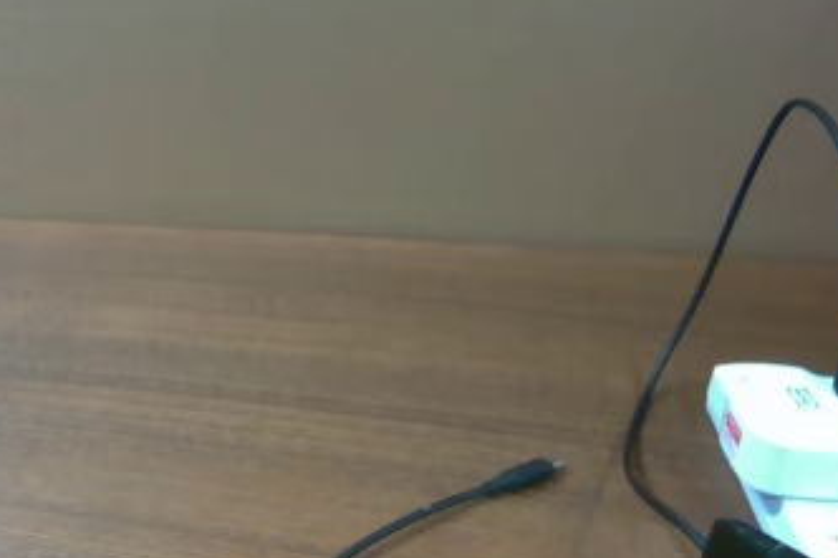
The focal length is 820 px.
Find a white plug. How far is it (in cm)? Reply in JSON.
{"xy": [819, 445], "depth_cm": 31.2}
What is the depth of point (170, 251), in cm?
63.5
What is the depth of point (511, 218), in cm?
61.5
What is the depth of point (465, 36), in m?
0.567
